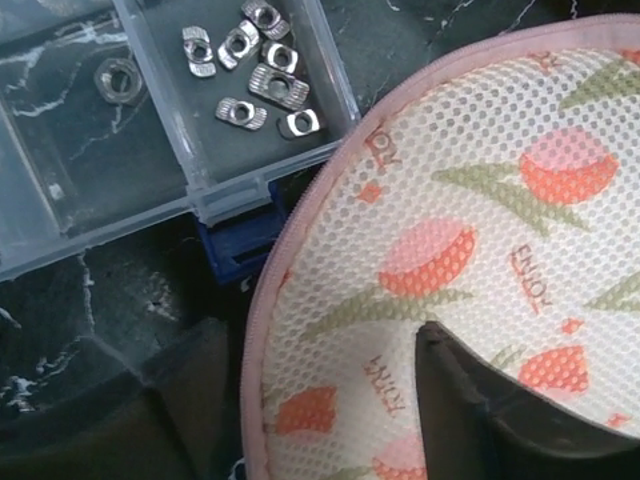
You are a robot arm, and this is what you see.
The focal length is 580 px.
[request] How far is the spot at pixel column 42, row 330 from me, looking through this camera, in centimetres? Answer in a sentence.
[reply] The distance from the camera to the spot at pixel column 42, row 330 is 20 centimetres.
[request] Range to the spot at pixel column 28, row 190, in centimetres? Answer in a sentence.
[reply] From the lens, the spot at pixel column 28, row 190 is about 18 centimetres away.
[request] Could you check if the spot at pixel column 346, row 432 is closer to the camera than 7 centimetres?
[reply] no
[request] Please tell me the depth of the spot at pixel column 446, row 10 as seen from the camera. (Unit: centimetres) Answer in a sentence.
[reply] The range from the camera to the spot at pixel column 446, row 10 is 20 centimetres.
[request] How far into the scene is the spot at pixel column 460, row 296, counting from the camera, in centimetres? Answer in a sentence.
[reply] The range from the camera to the spot at pixel column 460, row 296 is 16 centimetres.
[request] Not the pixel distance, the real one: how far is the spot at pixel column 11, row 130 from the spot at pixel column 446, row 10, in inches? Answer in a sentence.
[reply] The distance separating the spot at pixel column 11, row 130 and the spot at pixel column 446, row 10 is roughly 6 inches.
